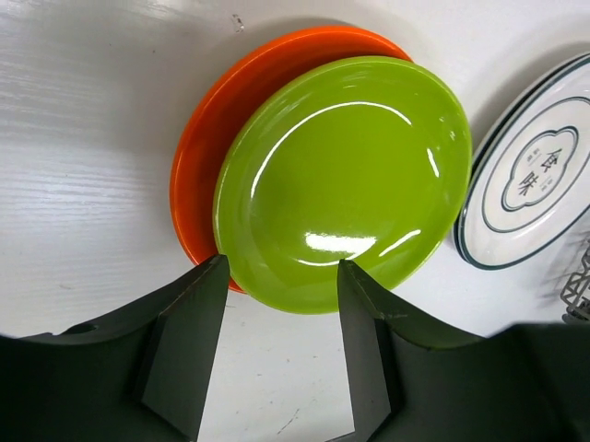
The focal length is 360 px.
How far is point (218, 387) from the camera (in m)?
0.287
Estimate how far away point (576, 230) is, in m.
0.396
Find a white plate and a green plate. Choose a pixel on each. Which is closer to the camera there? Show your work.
White plate: at (529, 193), depth ~ 30.1 cm
Green plate: at (348, 168), depth ~ 20.7 cm
Comparison: 20.7 < 30.1
Closer: green plate
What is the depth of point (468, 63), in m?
0.215
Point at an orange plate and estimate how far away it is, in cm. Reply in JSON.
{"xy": [293, 54], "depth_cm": 14.8}
